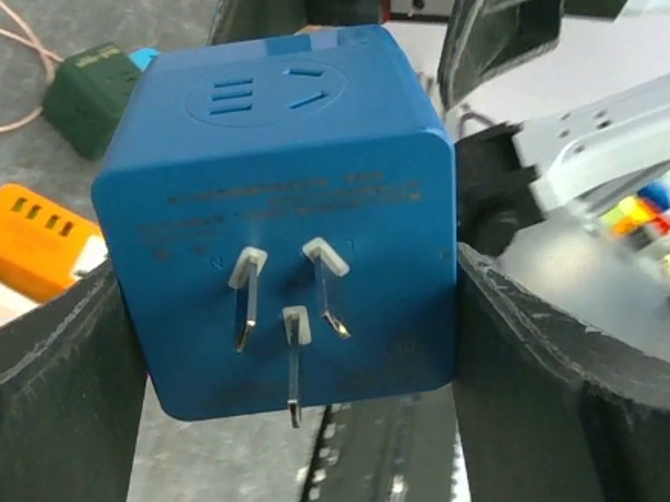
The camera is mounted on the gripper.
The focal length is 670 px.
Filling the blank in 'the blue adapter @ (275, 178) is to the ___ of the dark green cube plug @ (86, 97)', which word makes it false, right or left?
left
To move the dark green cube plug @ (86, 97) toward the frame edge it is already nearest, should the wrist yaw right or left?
right
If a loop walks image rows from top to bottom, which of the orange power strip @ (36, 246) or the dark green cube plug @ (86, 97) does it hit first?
the dark green cube plug
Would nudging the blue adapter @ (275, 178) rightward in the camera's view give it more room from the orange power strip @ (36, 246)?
yes
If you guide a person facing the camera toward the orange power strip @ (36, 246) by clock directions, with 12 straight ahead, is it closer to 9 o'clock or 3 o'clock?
3 o'clock
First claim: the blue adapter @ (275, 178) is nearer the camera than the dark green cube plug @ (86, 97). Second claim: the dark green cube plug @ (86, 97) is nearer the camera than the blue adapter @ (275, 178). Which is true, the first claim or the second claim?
the first claim
